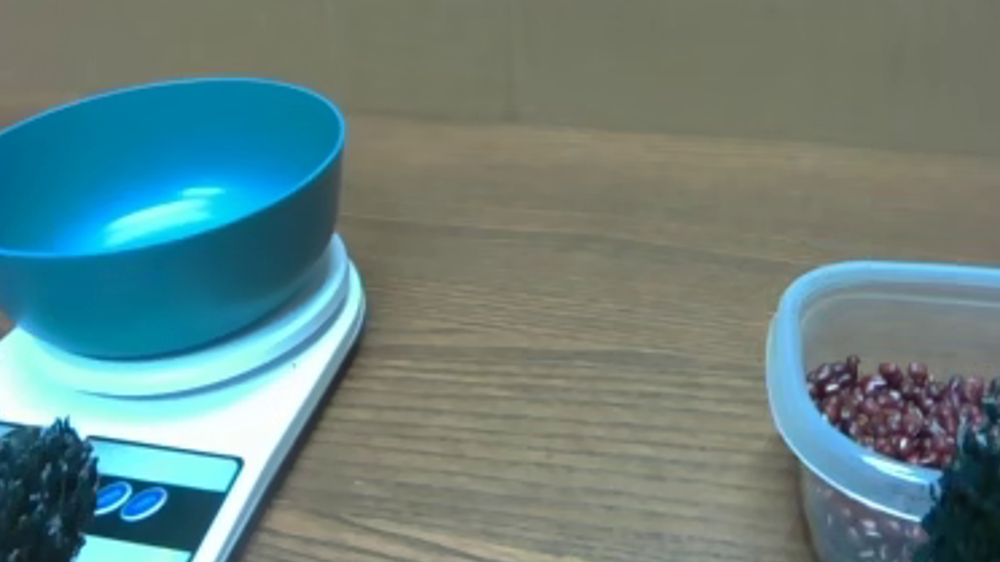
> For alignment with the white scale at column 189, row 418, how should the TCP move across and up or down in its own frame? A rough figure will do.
left: 13 centimetres, down: 16 centimetres
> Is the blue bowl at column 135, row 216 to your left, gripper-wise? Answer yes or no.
yes
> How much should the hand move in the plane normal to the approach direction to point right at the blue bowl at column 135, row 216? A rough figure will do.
left: 20 centimetres, down: 14 centimetres
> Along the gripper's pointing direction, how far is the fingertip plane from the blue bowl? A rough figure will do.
about 31 centimetres
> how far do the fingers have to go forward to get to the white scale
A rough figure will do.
about 19 centimetres
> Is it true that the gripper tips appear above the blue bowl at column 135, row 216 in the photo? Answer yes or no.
no
